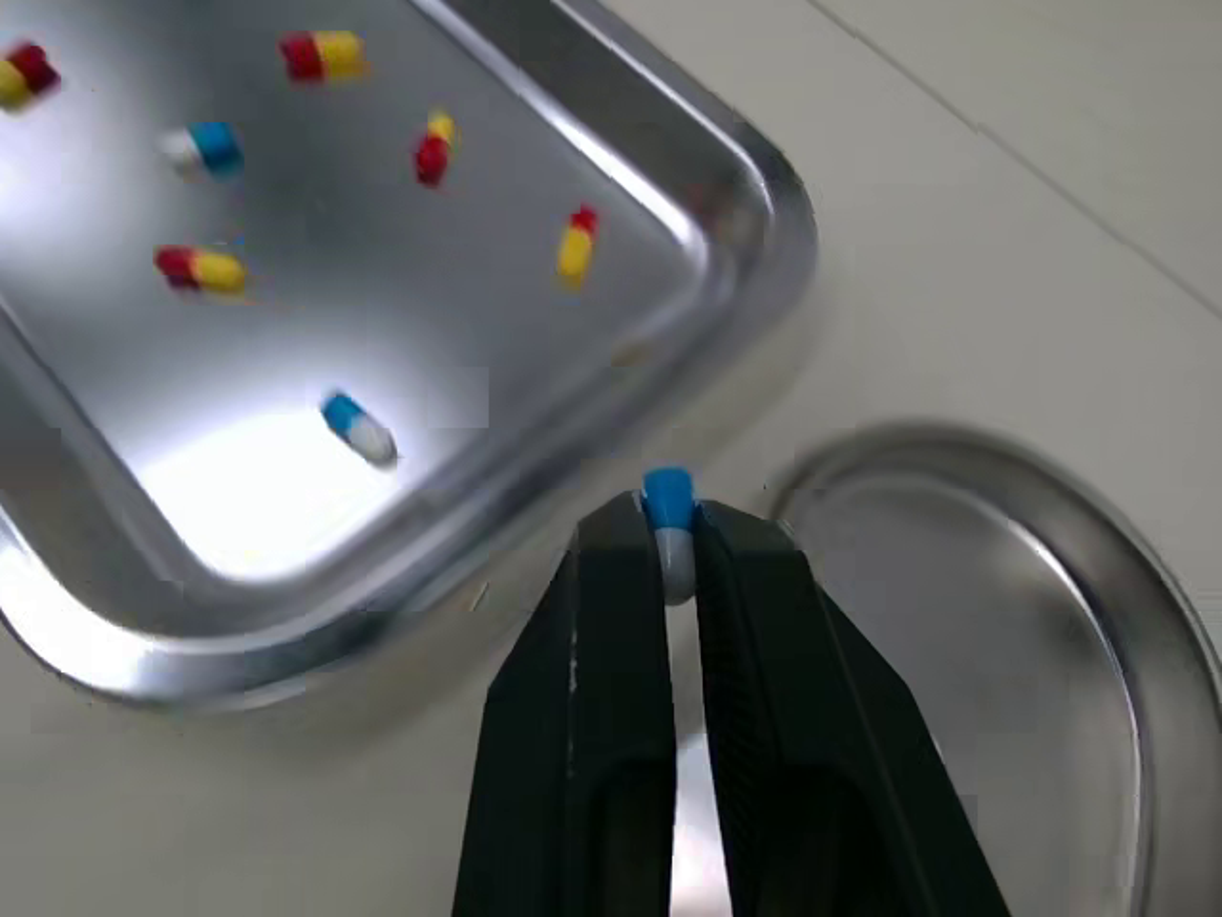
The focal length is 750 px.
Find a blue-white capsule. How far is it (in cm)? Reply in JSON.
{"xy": [371, 440], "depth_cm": 18.6}
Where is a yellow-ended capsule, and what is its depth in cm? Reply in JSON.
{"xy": [340, 48], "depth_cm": 24.5}
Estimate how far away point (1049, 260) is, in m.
0.255
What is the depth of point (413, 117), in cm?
23.6
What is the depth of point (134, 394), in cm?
18.3
